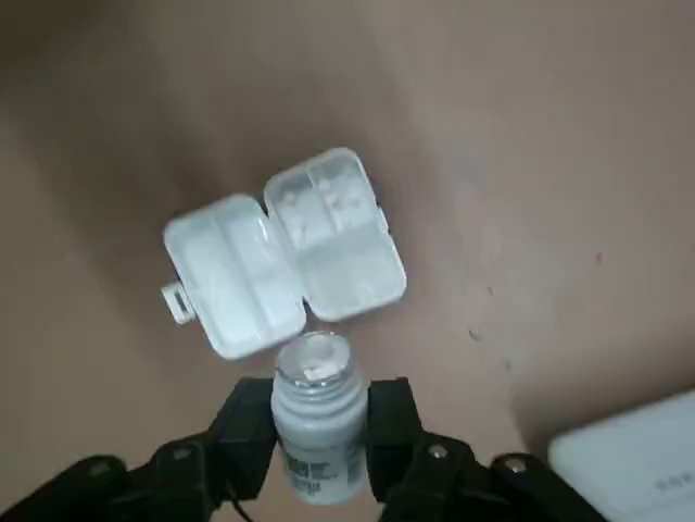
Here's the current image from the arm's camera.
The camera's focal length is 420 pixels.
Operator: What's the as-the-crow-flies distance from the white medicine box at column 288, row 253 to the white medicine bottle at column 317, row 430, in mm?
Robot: Around 198 mm, point to point.
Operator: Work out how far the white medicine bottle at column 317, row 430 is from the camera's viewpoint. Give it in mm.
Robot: About 117 mm from the camera.
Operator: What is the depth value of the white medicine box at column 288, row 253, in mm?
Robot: 304 mm.
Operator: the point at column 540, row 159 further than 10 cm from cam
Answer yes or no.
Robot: yes
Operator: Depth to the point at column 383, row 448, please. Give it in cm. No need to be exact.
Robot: I'd say 11 cm.
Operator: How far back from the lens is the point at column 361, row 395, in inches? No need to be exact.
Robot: About 5 in.
